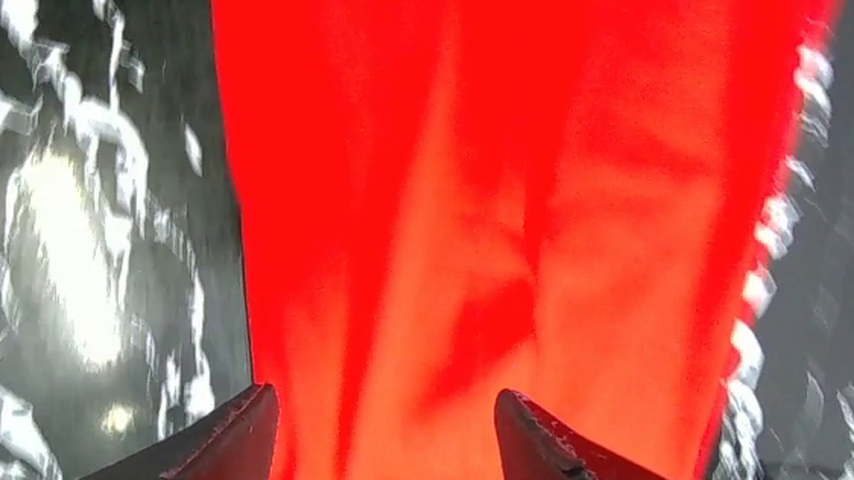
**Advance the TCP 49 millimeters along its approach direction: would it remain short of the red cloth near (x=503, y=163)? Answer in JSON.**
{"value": true}

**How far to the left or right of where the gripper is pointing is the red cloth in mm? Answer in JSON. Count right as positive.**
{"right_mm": 45}

